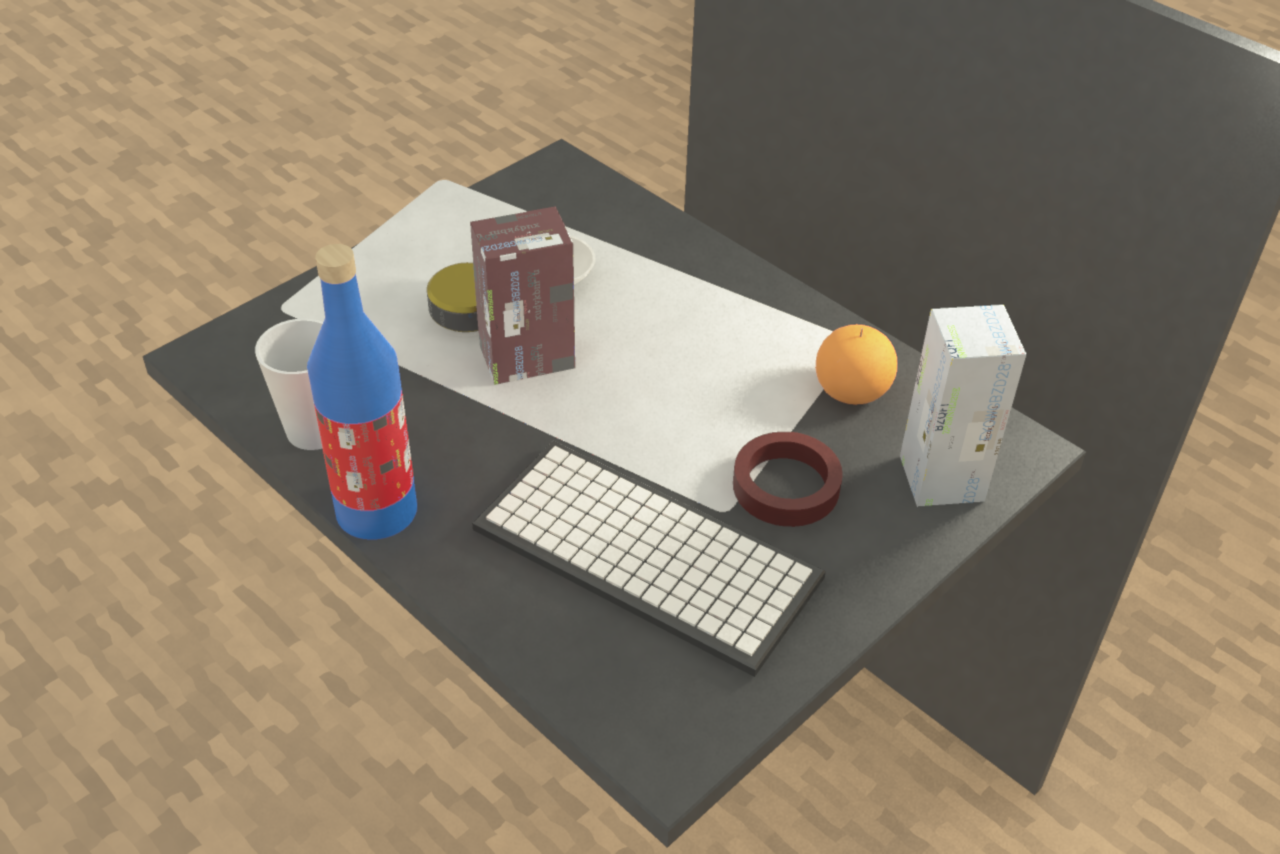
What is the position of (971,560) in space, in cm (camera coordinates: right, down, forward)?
(30.9, 12.5, 132.0)

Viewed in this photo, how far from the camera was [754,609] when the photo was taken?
4.068ft

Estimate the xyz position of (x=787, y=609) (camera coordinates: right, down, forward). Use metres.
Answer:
(0.130, 0.161, 1.244)

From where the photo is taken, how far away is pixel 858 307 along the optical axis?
1926 millimetres

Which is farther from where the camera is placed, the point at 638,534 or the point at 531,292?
the point at 531,292

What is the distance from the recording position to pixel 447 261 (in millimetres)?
1607

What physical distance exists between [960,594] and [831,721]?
13.62 inches

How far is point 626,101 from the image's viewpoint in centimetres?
358.6

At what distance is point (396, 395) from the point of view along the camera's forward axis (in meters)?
1.22

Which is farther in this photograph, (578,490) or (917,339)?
(917,339)

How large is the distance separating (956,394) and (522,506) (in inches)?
16.10

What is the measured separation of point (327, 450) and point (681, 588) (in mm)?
335

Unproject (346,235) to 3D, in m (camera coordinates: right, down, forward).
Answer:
(-0.657, -0.429, 3.167)

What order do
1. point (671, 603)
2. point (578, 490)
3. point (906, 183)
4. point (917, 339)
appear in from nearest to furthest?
point (671, 603) → point (578, 490) → point (906, 183) → point (917, 339)

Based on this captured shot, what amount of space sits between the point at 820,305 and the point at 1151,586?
1233mm

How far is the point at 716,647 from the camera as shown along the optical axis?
1214 millimetres

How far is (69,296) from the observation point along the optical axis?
2997 millimetres

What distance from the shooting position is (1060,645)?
6.468 feet

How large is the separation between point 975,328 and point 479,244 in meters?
0.47

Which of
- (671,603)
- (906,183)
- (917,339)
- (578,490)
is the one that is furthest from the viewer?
(917,339)

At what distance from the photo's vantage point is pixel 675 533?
1.30 meters

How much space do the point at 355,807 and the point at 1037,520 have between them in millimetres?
1097

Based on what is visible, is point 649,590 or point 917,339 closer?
point 649,590
